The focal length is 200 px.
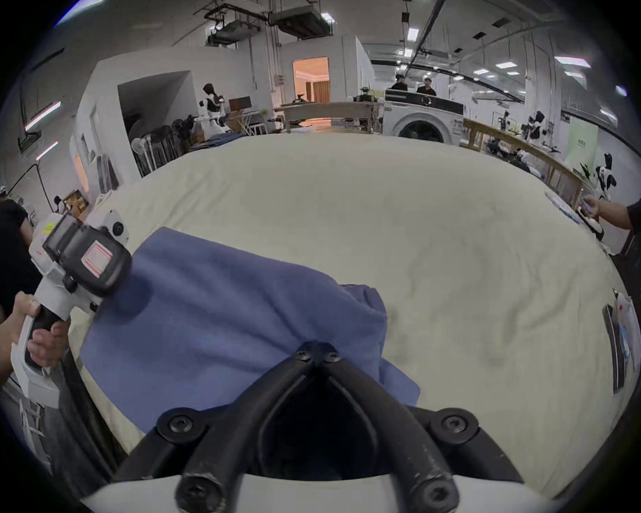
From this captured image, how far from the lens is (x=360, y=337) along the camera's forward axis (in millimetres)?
155

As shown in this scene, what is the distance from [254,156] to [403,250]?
514 millimetres

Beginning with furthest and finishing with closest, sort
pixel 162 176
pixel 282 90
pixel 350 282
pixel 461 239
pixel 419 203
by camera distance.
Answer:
pixel 282 90 > pixel 162 176 > pixel 419 203 > pixel 461 239 > pixel 350 282

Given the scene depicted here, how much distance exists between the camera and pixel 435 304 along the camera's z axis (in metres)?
0.138

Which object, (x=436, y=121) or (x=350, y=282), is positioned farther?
(x=436, y=121)

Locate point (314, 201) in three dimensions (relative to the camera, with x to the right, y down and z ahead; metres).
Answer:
(-0.008, -0.076, 0.265)

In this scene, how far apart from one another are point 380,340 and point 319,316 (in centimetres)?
5.7

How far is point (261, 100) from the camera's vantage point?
14.570ft

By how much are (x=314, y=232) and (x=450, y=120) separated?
147.4 cm

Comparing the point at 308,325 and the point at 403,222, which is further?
the point at 403,222

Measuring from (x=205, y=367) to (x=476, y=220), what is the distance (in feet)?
1.247

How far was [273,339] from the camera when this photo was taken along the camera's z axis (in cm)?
17.4

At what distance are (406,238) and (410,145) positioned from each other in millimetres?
621

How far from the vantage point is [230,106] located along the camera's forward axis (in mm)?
3668

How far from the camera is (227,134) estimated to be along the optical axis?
0.931 meters

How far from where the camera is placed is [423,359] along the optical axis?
109 mm

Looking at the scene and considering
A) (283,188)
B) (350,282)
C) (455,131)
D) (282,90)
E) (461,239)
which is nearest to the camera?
(350,282)

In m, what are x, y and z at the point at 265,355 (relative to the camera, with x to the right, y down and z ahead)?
(-0.052, 0.094, 0.167)

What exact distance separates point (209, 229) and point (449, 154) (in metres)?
0.750

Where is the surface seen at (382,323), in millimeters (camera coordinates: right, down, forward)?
(53, 56, 156)

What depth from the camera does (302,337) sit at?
0.170m

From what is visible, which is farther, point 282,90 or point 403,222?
point 282,90

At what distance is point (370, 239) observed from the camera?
19.8 centimetres
